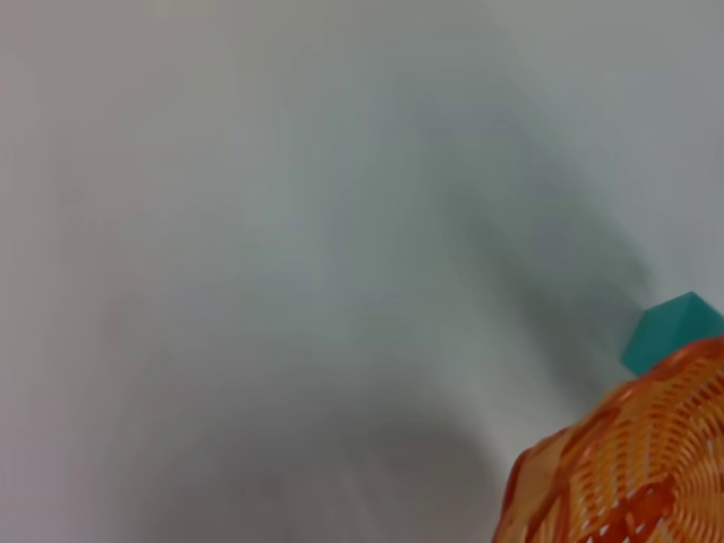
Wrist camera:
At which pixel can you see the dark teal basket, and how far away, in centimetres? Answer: I can't spot any dark teal basket.
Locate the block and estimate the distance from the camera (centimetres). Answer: (672, 330), 32cm
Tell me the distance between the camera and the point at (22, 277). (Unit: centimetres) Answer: I'd say 29cm.
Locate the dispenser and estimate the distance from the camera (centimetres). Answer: I can't see the dispenser here.
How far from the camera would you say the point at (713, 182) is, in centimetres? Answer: About 36cm.
